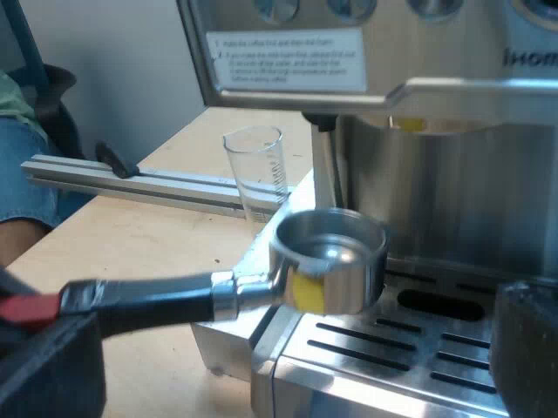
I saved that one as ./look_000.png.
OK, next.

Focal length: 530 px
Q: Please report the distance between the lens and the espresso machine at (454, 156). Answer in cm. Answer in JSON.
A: {"answer_cm": 33.4}
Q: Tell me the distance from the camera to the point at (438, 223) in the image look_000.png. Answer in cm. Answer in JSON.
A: {"answer_cm": 36.8}
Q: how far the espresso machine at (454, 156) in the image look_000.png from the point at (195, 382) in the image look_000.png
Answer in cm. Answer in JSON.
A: {"answer_cm": 24.7}
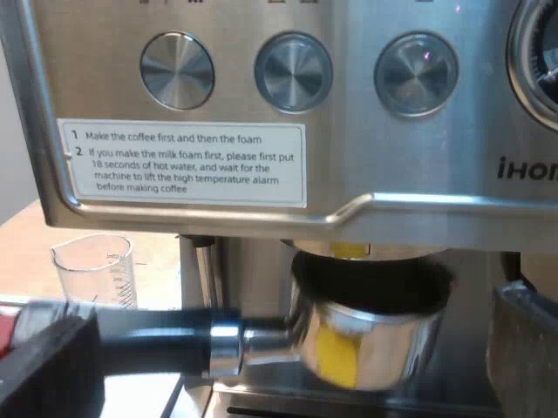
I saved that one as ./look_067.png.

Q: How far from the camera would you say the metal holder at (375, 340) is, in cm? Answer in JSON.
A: {"answer_cm": 20.0}
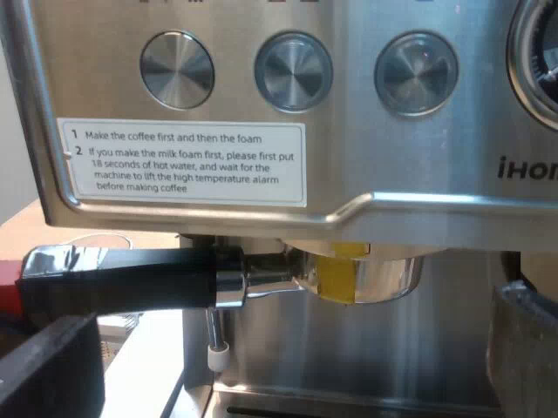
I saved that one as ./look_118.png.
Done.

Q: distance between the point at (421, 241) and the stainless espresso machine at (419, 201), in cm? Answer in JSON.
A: {"answer_cm": 1.3}
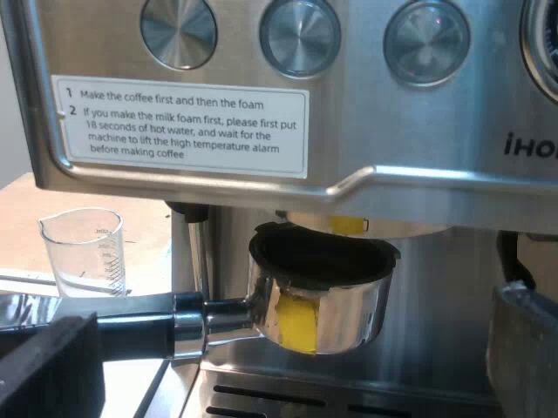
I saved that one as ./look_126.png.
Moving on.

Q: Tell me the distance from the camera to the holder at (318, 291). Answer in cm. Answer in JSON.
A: {"answer_cm": 19.7}
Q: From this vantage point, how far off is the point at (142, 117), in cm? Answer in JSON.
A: {"answer_cm": 14.9}
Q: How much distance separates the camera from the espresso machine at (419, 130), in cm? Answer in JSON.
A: {"answer_cm": 14.0}
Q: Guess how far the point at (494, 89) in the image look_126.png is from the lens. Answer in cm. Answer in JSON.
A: {"answer_cm": 13.3}
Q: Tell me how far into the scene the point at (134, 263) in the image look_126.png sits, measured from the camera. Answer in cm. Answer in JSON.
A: {"answer_cm": 52.9}
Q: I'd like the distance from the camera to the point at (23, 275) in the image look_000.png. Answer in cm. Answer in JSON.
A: {"answer_cm": 55.2}
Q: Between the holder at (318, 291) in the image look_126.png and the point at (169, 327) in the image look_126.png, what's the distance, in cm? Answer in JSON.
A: {"answer_cm": 6.7}
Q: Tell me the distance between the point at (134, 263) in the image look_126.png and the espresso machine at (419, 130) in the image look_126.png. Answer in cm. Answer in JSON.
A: {"answer_cm": 43.6}
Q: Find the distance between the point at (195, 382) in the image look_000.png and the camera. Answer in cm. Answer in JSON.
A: {"answer_cm": 40.3}
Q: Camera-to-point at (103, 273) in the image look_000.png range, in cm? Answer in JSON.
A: {"answer_cm": 53.3}
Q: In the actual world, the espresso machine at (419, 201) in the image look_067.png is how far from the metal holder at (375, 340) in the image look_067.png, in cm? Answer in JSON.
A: {"answer_cm": 7.2}
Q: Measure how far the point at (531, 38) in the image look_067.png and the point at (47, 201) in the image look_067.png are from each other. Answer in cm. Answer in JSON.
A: {"answer_cm": 14.2}
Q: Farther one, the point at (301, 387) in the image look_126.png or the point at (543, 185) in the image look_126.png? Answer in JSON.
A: {"answer": "point at (301, 387) in the image look_126.png"}
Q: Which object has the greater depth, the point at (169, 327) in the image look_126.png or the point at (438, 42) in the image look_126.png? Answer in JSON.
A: {"answer": "point at (169, 327) in the image look_126.png"}
